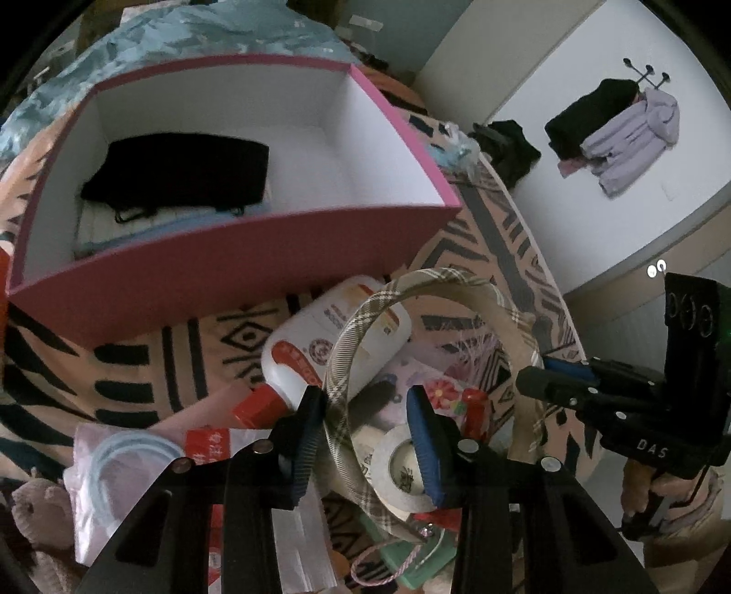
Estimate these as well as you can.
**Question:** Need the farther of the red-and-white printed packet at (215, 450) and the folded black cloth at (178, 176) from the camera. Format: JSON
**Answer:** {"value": "folded black cloth"}

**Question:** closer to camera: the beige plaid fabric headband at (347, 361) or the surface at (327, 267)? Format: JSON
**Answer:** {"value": "beige plaid fabric headband at (347, 361)"}

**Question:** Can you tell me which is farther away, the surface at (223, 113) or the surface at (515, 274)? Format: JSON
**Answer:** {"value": "surface at (515, 274)"}

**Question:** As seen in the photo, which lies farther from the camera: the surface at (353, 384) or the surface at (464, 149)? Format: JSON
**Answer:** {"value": "surface at (464, 149)"}

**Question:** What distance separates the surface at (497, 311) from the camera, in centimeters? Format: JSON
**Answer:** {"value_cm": 15.9}

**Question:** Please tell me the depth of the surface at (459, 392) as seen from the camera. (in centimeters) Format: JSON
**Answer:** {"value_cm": 19.1}

